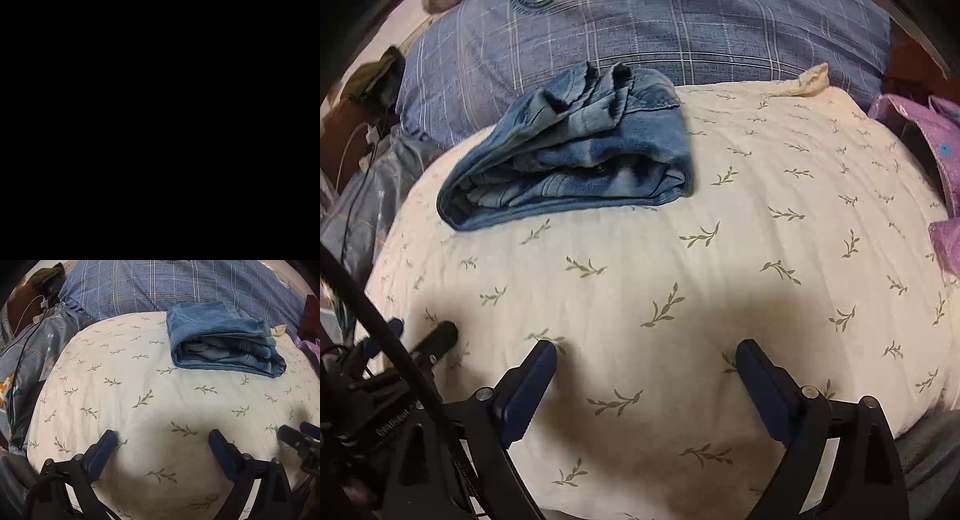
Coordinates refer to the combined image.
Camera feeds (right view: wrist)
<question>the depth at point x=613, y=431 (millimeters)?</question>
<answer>101</answer>
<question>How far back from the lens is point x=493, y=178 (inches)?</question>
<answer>6.4</answer>
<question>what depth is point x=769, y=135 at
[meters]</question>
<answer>0.205</answer>
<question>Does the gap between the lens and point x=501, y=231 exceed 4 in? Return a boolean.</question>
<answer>true</answer>
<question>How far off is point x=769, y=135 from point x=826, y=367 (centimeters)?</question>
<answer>22.4</answer>
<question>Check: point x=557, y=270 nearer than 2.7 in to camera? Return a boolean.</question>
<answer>false</answer>
